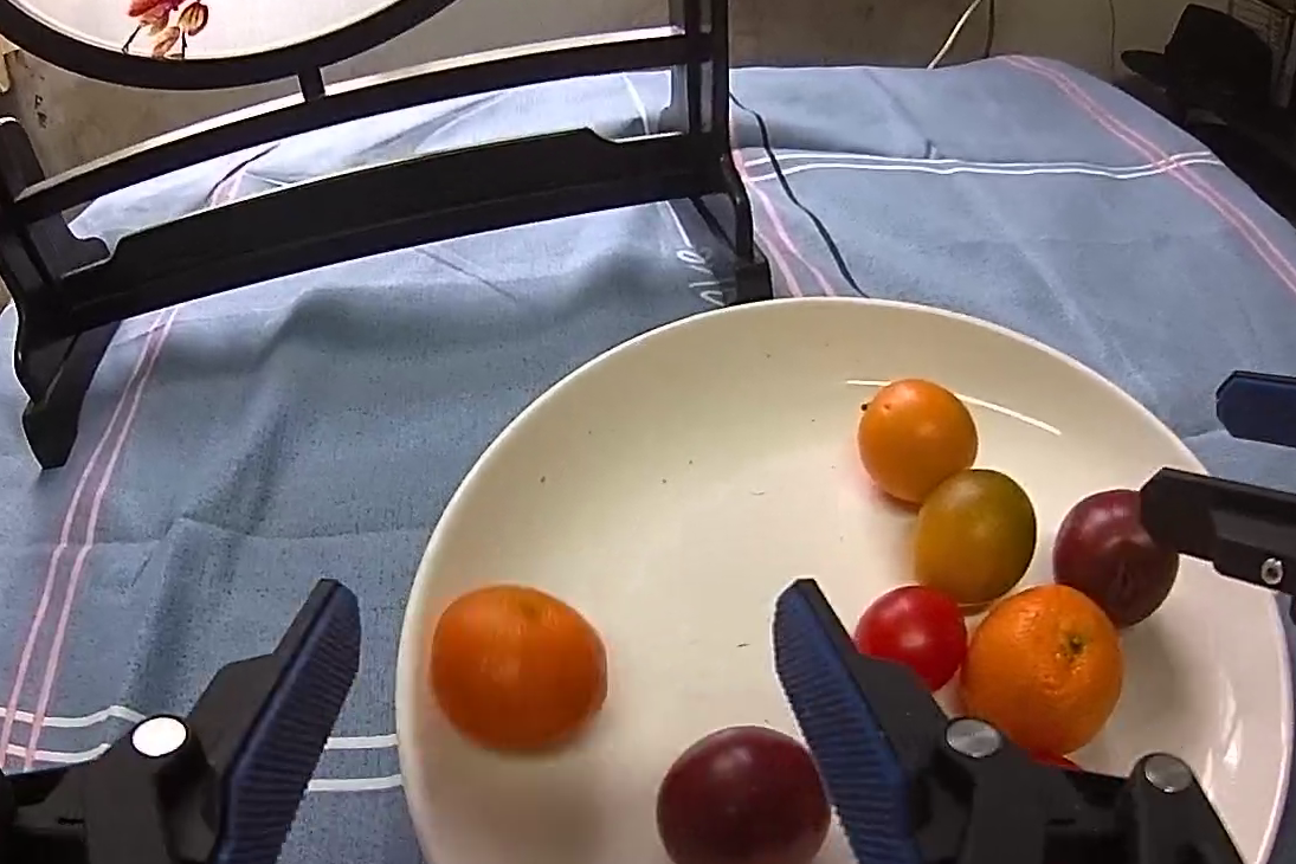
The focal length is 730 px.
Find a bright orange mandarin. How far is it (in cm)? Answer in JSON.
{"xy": [517, 668], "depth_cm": 15.9}
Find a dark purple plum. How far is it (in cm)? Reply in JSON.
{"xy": [741, 805], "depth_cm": 12.7}
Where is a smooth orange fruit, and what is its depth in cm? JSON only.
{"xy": [917, 439], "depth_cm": 20.0}
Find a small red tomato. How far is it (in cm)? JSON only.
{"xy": [911, 636], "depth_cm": 15.9}
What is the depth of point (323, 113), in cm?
28.3
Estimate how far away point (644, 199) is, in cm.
33.1
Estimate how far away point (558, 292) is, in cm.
33.4
